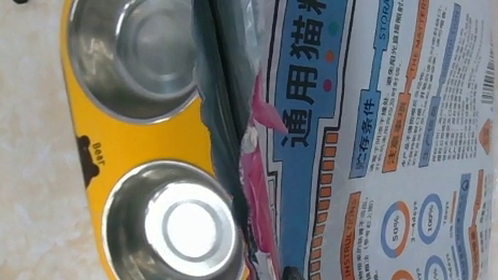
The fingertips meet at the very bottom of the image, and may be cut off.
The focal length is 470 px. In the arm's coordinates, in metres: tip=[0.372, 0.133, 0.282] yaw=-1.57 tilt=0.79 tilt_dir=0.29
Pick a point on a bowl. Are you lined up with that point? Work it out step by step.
Bowl: at (132, 54)
Where the gripper would land if lowered straight down: (365, 198)
Gap right in the picture ≈ -0.211 m
Gap up in the picture ≈ 0.126 m
Picture right, in the arm's axes = (cos(yaw), sin(yaw)) = (cos(-1.57), sin(-1.57)) = (0.001, -1.000)
Picture up, in the arm's axes = (-sin(yaw), cos(yaw)) = (1.000, 0.001)
Move = gap right · picture right + gap up · picture up = -0.211 · (0.001, -1.000) + 0.126 · (1.000, 0.001) = (0.126, 0.211) m
New position = tip + move = (0.372, 0.133) + (0.126, 0.211) = (0.498, 0.344) m
Distance to move = √(0.126² + 0.211²) = 0.246 m
Lined up (within 0.02 m)? 0.246 ≥ 0.02, so no
